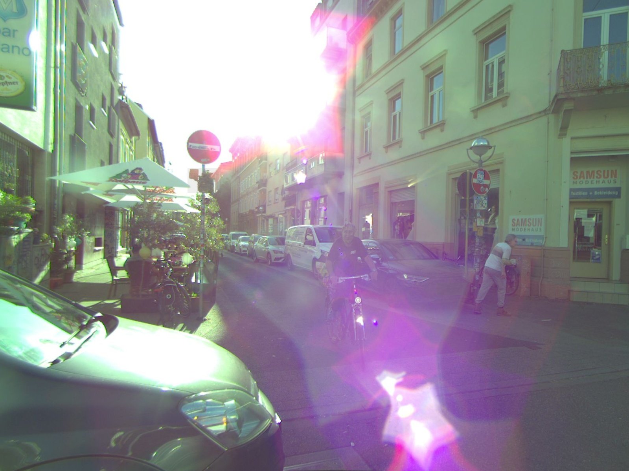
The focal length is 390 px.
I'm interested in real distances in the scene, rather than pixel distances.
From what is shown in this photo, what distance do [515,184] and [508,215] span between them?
0.85m

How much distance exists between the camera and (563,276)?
9308 mm

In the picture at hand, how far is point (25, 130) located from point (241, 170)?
161 ft

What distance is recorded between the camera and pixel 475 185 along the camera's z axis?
28.4 ft

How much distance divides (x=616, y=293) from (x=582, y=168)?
3246 millimetres

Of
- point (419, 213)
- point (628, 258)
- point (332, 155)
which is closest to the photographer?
point (628, 258)

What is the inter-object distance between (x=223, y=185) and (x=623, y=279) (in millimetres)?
71235

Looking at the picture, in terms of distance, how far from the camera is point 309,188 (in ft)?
88.5

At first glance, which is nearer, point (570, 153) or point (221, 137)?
point (221, 137)

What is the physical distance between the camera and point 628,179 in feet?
29.7

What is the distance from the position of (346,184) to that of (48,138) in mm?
13502

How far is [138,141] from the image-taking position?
131 feet

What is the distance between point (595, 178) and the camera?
9.73 m

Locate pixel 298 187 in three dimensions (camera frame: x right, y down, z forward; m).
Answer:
(-1.12, -3.47, 29.08)

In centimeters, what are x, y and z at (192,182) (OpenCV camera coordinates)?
(-214, -90, 696)

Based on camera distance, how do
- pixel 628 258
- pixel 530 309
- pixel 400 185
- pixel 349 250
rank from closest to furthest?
pixel 349 250 → pixel 530 309 → pixel 628 258 → pixel 400 185

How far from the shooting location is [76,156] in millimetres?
13540

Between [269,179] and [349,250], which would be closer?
[349,250]

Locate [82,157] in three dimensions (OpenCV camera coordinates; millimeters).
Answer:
(-8507, -2761, 14803)

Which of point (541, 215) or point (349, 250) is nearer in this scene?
point (349, 250)

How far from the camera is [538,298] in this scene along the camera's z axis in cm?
903

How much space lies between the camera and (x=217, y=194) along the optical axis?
76282mm

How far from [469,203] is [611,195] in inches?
176
